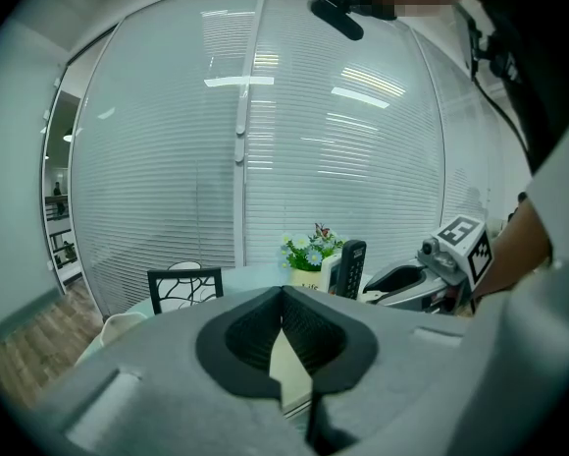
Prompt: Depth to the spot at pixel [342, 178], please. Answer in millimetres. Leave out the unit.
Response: 537

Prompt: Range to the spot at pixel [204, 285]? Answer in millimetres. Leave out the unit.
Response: 269

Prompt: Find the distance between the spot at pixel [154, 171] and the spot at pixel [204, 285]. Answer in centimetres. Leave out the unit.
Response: 50.5

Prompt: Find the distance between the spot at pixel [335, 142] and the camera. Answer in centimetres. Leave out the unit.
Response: 50.2

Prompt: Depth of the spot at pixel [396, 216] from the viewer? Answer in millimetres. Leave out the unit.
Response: 603

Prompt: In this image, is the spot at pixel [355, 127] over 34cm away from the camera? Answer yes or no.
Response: yes

